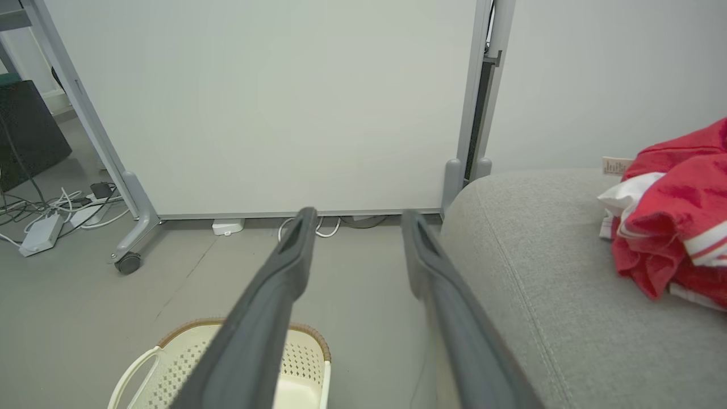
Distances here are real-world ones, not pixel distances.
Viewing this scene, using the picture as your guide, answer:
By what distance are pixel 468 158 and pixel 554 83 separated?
255 millimetres

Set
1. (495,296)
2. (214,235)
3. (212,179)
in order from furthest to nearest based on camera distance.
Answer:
1. (214,235)
2. (212,179)
3. (495,296)

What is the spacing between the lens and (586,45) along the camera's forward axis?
56.9 centimetres

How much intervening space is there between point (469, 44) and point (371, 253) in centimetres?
57.5

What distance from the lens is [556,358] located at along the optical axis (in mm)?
218

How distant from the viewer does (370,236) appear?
86.5 centimetres

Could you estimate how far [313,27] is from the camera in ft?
1.925

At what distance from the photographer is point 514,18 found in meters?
0.555

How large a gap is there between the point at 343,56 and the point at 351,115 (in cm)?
13.2

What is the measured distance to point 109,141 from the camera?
76.2cm

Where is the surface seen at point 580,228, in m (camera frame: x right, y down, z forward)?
(0.252, 0.029, 0.310)

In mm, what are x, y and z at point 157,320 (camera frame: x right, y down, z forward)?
(-492, 285, 654)

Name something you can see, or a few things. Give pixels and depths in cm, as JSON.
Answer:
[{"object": "grey seat", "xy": [539, 284], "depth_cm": 27.0}]

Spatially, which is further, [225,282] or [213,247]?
[213,247]

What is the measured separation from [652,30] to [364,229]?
0.835m

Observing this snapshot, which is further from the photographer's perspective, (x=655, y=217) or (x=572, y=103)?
(x=572, y=103)

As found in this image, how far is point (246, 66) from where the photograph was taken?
63.6 cm

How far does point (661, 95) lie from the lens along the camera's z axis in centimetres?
60.9
